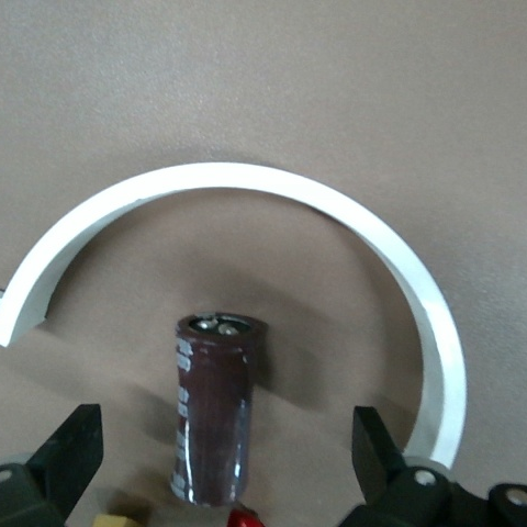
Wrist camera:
Input: Up or down in the image: which way must the electrolytic capacitor located at [214, 405] move to reach the white curved strip located at [228, 175]?
Output: Up.
Input: Is the width of the electrolytic capacitor located at [214, 405] over 40 millimetres?
Output: No.
